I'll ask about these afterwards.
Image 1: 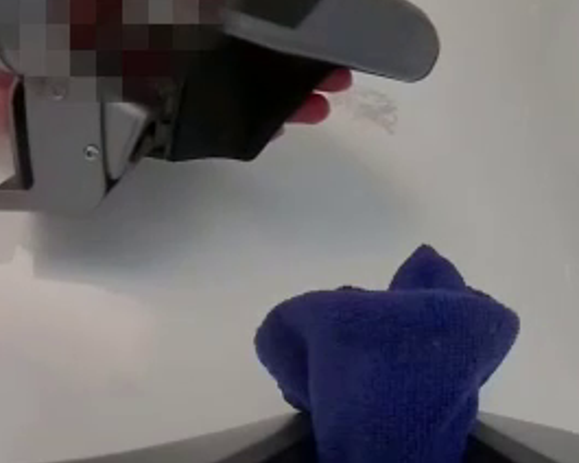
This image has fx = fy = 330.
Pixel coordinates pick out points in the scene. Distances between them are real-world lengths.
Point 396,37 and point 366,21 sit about 0.5 in from each other.
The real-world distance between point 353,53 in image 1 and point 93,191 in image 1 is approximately 4.2 in.
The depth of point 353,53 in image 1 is 3.9 in.
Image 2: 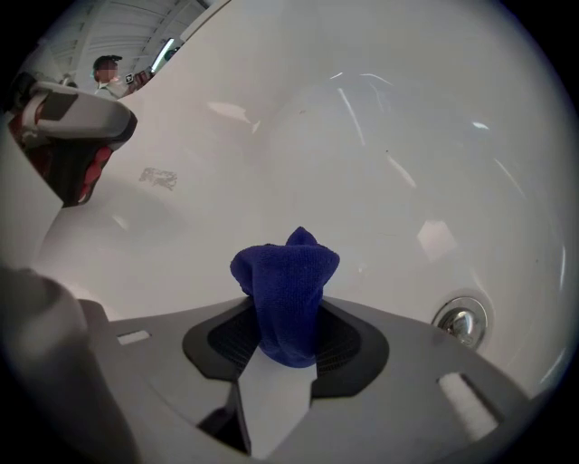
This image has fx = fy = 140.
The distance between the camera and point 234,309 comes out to 3.0 in.
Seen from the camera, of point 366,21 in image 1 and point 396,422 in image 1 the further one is point 366,21 in image 1.
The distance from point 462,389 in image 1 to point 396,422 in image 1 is 0.7 in.
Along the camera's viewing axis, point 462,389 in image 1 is 2.4 in out.
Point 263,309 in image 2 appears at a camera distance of 3.2 in.
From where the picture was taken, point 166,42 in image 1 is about 3.9 in away.
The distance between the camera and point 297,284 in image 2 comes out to 3.1 in.
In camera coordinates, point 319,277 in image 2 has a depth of 3.2 in.
